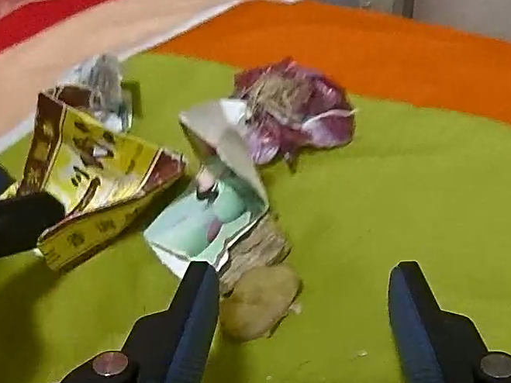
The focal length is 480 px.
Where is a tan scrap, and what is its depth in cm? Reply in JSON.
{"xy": [260, 301], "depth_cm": 13.3}
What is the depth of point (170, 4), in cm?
25.8
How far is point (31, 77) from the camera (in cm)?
21.0
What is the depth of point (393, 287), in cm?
11.4
